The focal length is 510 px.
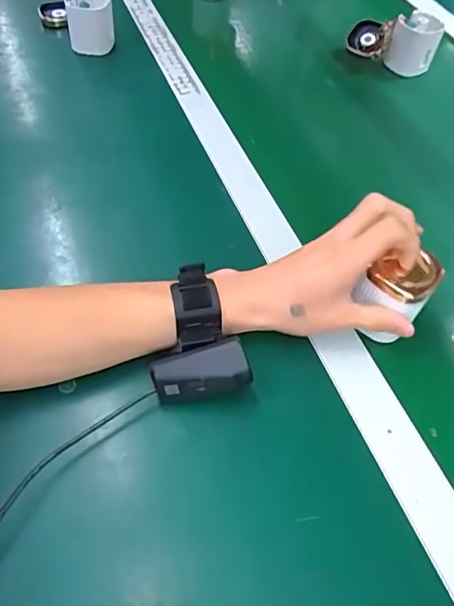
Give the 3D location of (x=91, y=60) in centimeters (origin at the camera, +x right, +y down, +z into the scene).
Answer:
(-17.6, -31.3, 62.1)

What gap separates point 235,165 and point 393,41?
0.937ft

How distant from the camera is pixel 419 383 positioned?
47.5 cm

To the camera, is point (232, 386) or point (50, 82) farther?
point (50, 82)

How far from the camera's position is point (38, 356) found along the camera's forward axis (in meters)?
0.349

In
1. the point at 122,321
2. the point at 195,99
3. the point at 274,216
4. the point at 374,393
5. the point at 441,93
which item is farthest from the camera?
the point at 441,93

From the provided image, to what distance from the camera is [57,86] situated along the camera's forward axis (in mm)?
579

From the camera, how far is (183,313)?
1.245 feet

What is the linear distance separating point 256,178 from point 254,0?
0.428 metres

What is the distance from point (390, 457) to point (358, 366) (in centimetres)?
6.9

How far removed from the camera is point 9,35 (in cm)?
62.6

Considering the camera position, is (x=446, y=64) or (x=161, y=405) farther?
(x=446, y=64)

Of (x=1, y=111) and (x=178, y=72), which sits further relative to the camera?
(x=178, y=72)

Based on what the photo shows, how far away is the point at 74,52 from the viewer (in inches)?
24.25

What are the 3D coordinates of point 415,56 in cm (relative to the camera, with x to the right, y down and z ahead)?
(24.4, -31.9, 64.4)

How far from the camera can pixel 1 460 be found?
37.4 centimetres

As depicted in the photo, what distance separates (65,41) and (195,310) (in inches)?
18.78

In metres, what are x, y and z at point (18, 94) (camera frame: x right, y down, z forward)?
(-0.246, -0.245, 0.563)

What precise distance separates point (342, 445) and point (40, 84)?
0.516m

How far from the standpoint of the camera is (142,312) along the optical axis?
14.67 inches

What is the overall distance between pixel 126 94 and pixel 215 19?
1.070 feet

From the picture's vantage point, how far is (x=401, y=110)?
70.5 centimetres

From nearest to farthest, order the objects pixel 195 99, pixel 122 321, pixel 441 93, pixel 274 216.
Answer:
pixel 122 321, pixel 274 216, pixel 195 99, pixel 441 93
